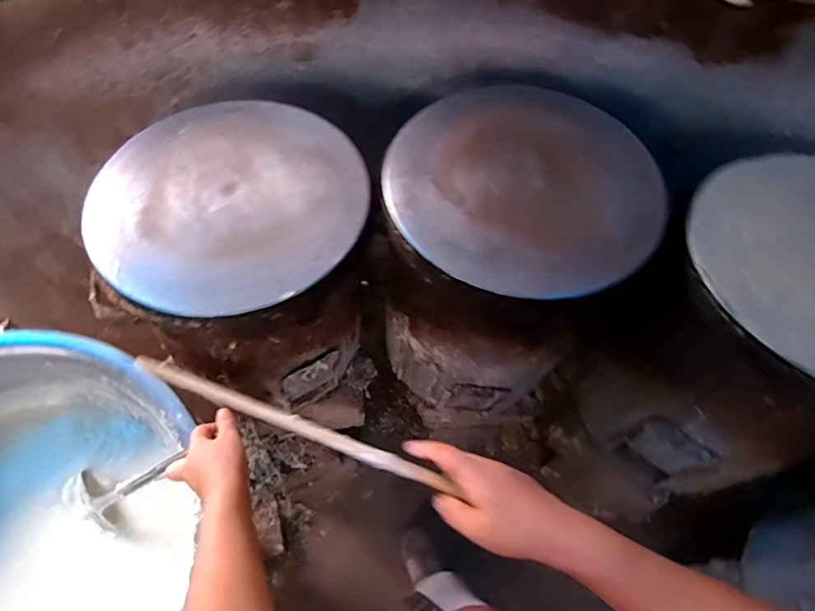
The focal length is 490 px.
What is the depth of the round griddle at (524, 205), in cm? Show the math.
Opposite edges: (381, 194), (668, 194)
Physical size ≈ 39.3 cm
Apparent size = 668 - 381 = 287 px
Depth = focal length · physical size / apparent size = 490 · 39.3 / 287 = 67.1 cm
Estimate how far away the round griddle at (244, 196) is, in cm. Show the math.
Opposite edges: (82, 209), (369, 209)
Physical size ≈ 39.4 cm
Apparent size = 369 - 82 = 287 px
Depth = focal length · physical size / apparent size = 490 · 39.4 / 287 = 67.3 cm
